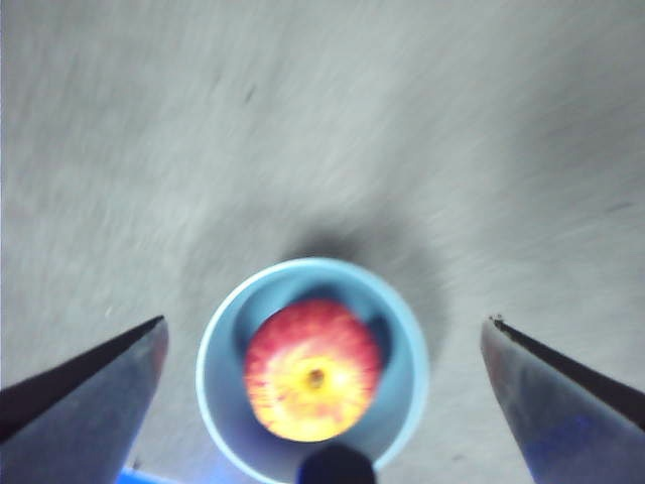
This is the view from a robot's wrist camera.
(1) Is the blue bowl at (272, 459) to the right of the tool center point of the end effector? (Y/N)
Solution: N
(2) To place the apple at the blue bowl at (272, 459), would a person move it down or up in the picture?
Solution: Down
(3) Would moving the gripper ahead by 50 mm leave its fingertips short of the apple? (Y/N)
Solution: Y
